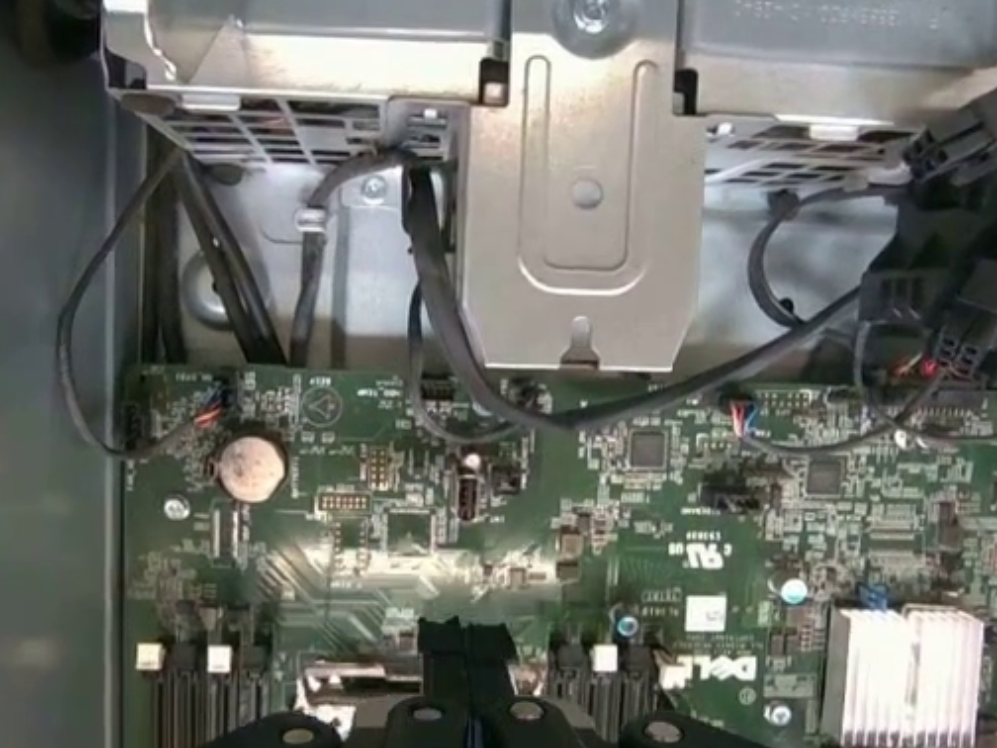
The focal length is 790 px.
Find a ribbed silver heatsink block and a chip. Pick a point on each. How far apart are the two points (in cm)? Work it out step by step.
Ribbed silver heatsink block: pixel (905, 671), depth ≈ 24.6 cm
Chip: pixel (649, 440), depth ≈ 24.8 cm
Offset across the image ≈ 11.0 cm
Depth offset = 24.8 - 24.6 = 0.2 cm
Straight-line distance = sqrt(offset across the image^2 + depth offset^2) = sqrt(11.0^2 + 0.2^2) = 11.0 cm
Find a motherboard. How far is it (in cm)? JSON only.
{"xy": [663, 564], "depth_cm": 25.2}
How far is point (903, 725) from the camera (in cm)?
24.9
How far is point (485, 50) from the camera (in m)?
0.16
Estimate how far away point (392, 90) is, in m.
0.16
